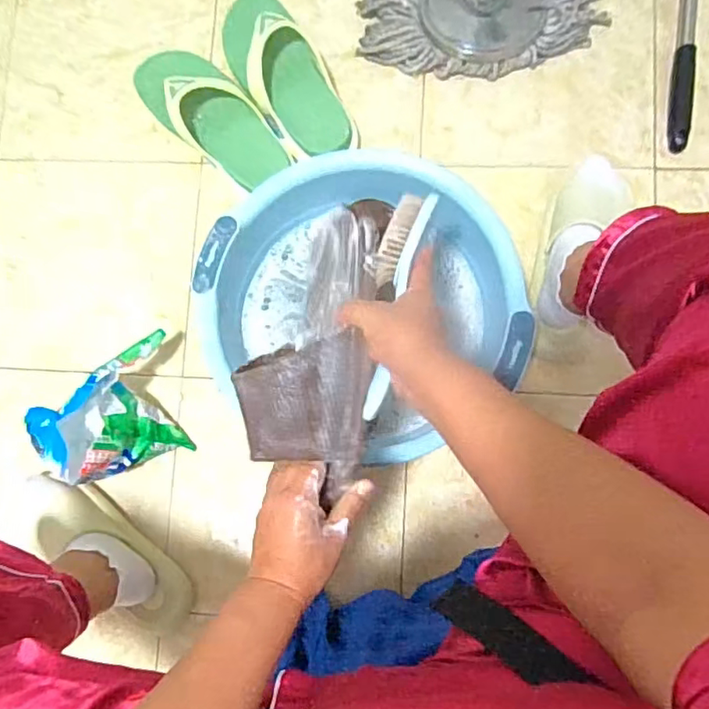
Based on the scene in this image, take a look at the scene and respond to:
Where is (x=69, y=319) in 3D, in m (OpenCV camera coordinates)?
(-0.420, -0.049, 0.852)

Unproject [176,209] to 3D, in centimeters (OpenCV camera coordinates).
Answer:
(-26.1, -20.8, 86.8)

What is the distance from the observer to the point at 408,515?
75.5cm

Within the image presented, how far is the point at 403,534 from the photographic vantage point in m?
0.75

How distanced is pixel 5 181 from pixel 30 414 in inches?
15.62

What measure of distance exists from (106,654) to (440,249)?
0.66 metres

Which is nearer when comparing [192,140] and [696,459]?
[696,459]

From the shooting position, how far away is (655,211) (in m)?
0.59

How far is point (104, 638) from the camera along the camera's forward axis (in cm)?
70.5

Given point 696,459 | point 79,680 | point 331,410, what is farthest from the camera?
point 331,410

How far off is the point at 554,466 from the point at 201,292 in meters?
0.47

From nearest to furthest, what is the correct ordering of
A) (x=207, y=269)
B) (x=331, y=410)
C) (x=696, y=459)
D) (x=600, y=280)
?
(x=696, y=459) → (x=331, y=410) → (x=600, y=280) → (x=207, y=269)

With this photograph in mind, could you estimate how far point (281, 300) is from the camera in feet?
2.50

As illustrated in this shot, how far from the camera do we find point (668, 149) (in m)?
0.84

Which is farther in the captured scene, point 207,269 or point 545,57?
point 545,57

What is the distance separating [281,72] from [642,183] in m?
0.51

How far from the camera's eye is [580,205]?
767 mm

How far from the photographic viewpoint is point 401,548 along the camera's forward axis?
0.75 metres

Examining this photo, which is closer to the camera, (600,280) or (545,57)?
(600,280)

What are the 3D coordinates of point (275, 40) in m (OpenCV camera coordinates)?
(-0.106, -0.412, 0.816)

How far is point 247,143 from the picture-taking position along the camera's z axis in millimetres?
836

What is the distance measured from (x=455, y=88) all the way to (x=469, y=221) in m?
0.29

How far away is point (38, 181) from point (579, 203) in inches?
30.02
